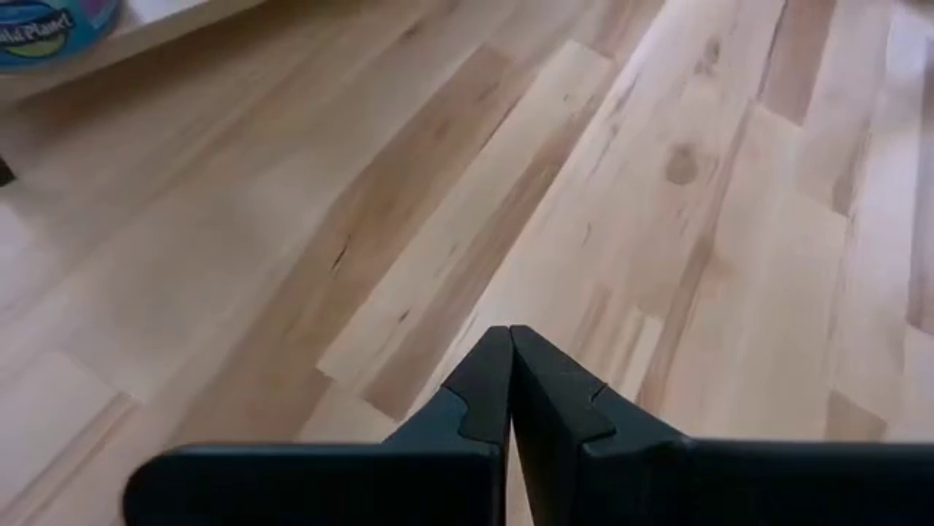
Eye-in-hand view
Need the left-right offset of the green-labelled tuna tin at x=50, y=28 wrt the fingertips. Answer: Left: 18.0 cm.
How far does the arm still need to advance before the fingertips are even with the green-labelled tuna tin? Answer: ~11.4 cm.
